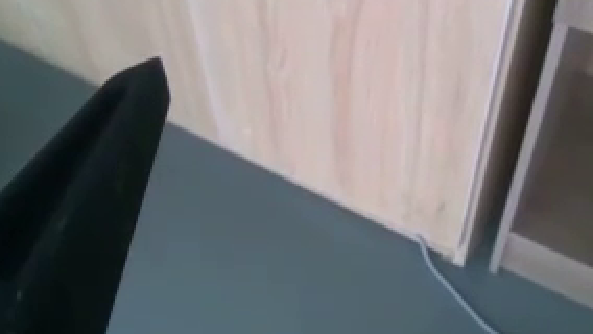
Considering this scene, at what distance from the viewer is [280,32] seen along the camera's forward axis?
0.84 meters

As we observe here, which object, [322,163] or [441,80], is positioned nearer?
[441,80]

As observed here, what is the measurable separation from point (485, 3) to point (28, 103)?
34.64 inches

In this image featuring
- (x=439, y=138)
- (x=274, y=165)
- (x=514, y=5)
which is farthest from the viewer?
(x=274, y=165)

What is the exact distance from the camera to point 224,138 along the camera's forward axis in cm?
110.9

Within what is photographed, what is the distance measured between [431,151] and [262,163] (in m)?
0.34

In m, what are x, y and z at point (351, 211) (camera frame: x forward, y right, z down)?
(1.119, 0.094, 0.073)

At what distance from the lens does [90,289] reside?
10.3 cm

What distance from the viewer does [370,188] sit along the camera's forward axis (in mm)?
988

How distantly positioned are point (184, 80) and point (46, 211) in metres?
0.96

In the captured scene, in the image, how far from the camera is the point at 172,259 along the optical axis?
3.575 feet

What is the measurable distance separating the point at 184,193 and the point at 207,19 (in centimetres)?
34.6

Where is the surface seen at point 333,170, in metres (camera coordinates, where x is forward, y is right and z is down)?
(1.004, 0.057, 0.005)

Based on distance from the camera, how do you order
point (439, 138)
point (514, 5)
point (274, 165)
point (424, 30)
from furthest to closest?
point (274, 165) > point (439, 138) > point (424, 30) > point (514, 5)

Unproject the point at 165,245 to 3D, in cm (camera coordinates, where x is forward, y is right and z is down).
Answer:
(110.4, -19.4, 11.9)

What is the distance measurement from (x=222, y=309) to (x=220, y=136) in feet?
0.87

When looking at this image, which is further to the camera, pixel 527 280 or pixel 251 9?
pixel 527 280

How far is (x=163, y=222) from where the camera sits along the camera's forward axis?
44.24 inches

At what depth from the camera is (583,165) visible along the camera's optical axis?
1.00 metres

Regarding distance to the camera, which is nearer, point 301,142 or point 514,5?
point 514,5

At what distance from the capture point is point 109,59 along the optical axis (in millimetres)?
1117

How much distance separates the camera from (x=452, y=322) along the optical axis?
101.5 cm

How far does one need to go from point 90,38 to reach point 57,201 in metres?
1.06
